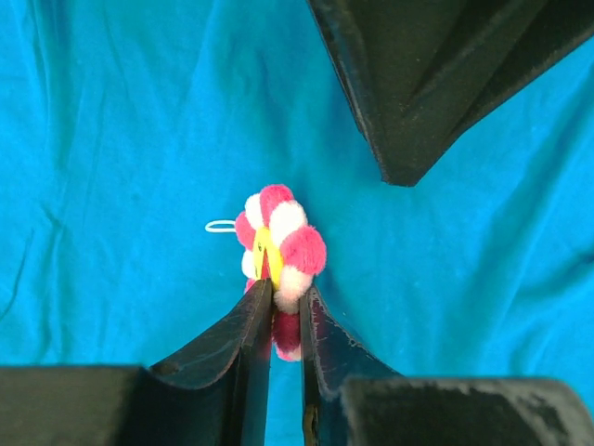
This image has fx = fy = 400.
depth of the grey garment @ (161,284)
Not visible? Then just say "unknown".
unknown
What's the camera depth reading for the point at (533,212)?
19.5 cm
Q: distance between the point at (135,222) and the point at (587,300)?
23.1 cm
